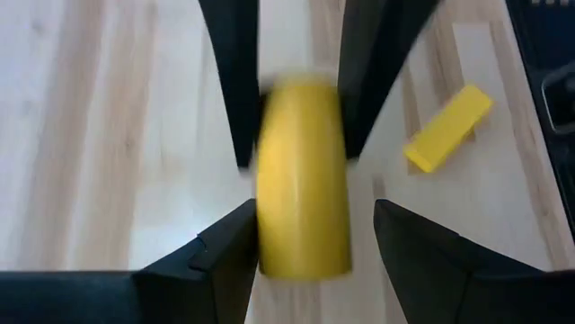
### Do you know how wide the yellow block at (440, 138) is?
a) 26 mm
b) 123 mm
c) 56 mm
a

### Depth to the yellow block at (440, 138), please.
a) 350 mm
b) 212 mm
b

